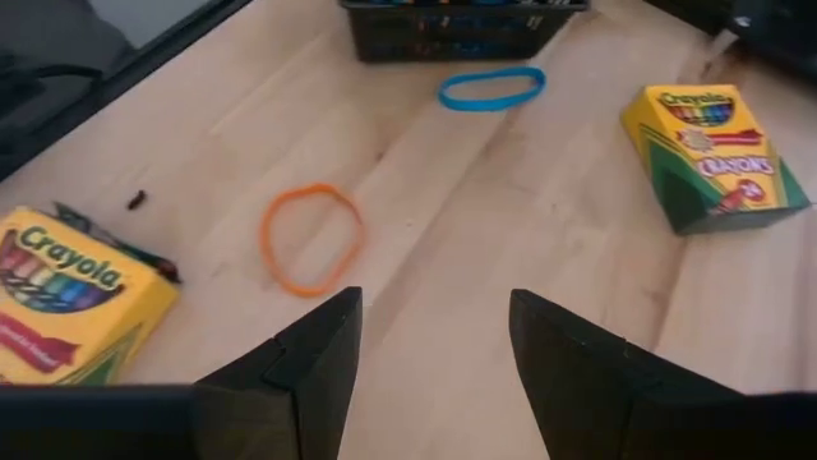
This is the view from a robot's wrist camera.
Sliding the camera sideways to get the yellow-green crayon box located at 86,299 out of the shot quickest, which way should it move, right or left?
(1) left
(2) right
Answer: 2
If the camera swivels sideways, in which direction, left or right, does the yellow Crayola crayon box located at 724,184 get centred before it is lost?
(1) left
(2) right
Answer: 2
